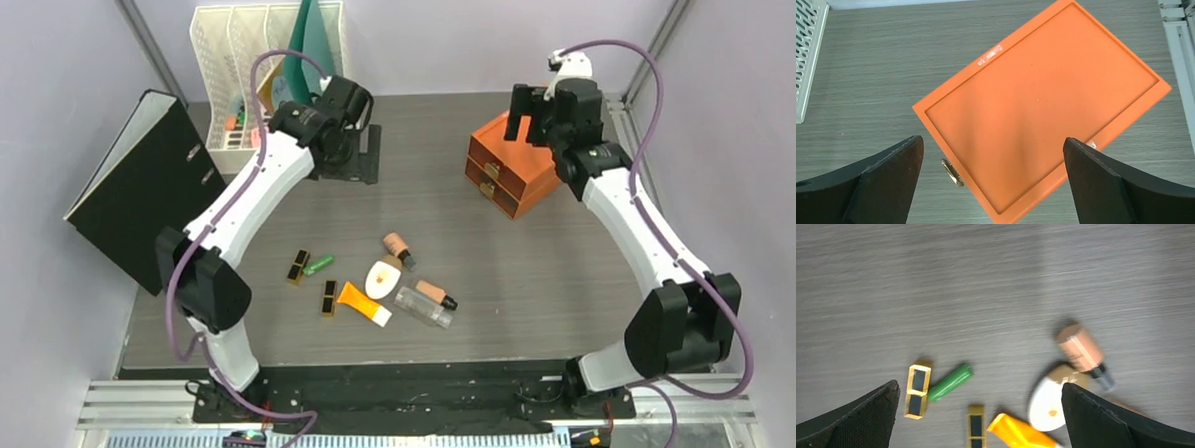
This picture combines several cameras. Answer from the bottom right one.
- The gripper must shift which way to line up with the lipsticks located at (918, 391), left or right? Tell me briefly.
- Looks like left.
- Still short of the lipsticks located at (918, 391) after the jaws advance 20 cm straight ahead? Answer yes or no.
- No.
